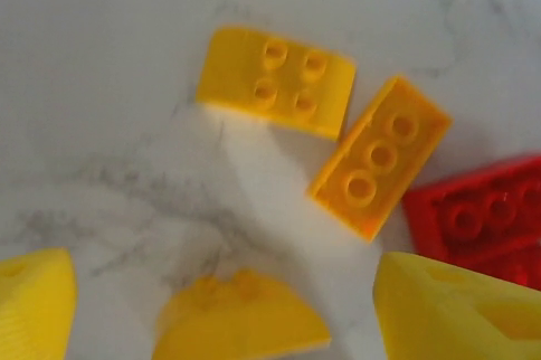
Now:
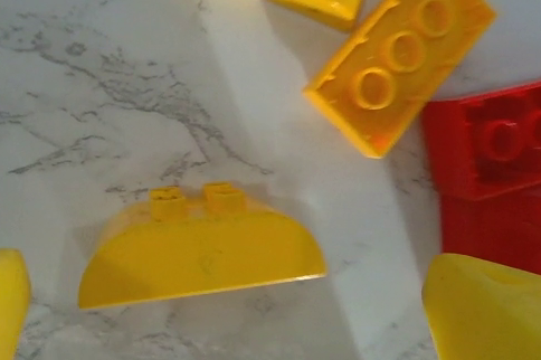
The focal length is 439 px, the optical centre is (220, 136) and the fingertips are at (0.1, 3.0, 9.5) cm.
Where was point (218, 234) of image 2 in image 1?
[246, 318]
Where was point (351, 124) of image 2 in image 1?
[345, 217]
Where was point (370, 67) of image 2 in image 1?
[355, 172]
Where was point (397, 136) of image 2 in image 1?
[381, 224]
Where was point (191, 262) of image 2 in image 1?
[228, 338]
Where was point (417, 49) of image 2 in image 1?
[391, 154]
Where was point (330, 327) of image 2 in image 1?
out of view
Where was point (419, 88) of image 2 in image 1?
[396, 185]
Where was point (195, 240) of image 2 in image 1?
[229, 323]
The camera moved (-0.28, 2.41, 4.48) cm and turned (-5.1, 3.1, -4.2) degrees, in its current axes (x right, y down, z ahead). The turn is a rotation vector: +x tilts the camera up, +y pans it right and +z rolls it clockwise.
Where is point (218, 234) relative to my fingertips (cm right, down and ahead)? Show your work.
In image 1: (246, 318)
Lens distortion: small
Corrected for the turn = (246, 318) rotated by (5.1, -3.1, 4.2) degrees = (210, 274)
Parallax in y = 274 - 234 = 40 px
Pixels from centre = 274 - 136 = 138 px
Depth = (focal length * move down - pixels from centre * move ahead) / parallax = (439 * 2.41 - 138 * 4.48) / 40 = (1057.99 - 618.24) / 40 = 439.75 / 40 = 11.0 cm
Right of the camera = (x - centre x) * depth / focal length = (218 - 220) * 11.0 / 439 = -0.1 cm
Down from the camera = (y - centre y) * depth / focal length = (234 - 136) * 11.0 / 439 = 2.5 cm
From the fingertips = (right, down, depth) - fingertips = (-0.1, 2.5, 11.0) - (0.1, 3.0, 9.5) = (-0.2, -0.5, 1.5) cm
Between the fingers? no
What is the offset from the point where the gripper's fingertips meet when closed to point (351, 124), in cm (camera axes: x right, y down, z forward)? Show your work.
In image 1: (345, 217)
Lens distortion: small
Corrected for the turn = (345, 217) rotated by (5.1, -3.1, 4.2) degrees = (314, 184)
Parallax in y = 184 - 124 = 60 px
Pixels from centre = 184 - 136 = 48 px
Depth = (focal length * move down - pixels from centre * move ahead) / parallax = (439 * 2.41 - 48 * 4.48) / 60 = (1057.99 - 215.04) / 60 = 842.95 / 60 = 14.0 cm
Right of the camera = (x - centre x) * depth / focal length = (351 - 220) * 14.0 / 439 = 4.2 cm
Down from the camera = (y - centre y) * depth / focal length = (124 - 136) * 14.0 / 439 = -0.4 cm
From the fingertips = (right, down, depth) - fingertips = (4.2, -0.4, 14.0) - (0.1, 3.0, 9.5) = (4.1, -3.4, 4.5) cm
Between the fingers? no
